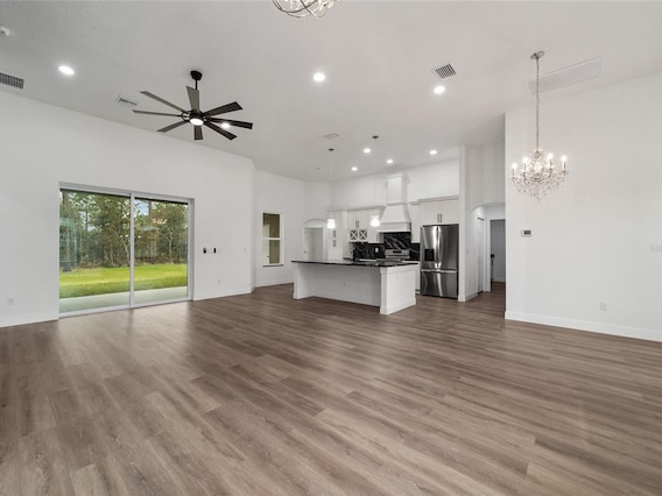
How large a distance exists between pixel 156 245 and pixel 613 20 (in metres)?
7.47

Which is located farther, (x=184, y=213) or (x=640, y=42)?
(x=184, y=213)

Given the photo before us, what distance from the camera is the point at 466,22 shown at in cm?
302

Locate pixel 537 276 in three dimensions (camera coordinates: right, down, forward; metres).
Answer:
(3.34, 0.46, 4.97)

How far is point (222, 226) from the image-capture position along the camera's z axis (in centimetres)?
704

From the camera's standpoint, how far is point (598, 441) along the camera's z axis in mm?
1993

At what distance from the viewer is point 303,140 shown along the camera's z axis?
634cm

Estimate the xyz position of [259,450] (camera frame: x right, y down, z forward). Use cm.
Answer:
(-45, 124, 181)

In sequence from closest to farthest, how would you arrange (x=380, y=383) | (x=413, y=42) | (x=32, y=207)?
1. (x=380, y=383)
2. (x=413, y=42)
3. (x=32, y=207)

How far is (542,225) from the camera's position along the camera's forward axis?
4.91 meters

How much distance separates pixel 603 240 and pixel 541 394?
3.17 meters

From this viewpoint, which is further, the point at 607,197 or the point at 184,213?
the point at 184,213

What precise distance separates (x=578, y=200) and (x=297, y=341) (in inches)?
184

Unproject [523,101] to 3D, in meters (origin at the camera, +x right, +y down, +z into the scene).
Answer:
(3.02, -2.30, 4.81)

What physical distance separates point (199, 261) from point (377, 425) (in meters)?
5.66

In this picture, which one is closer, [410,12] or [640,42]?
[410,12]

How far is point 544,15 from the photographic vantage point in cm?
297

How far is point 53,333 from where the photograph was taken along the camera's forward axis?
4.00 m

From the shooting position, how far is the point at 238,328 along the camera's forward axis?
4.38 metres

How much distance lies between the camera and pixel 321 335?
4135 mm

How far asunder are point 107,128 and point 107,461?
5.67 meters

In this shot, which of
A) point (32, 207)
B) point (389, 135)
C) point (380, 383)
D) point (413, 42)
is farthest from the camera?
point (389, 135)

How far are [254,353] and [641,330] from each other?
5.17 metres
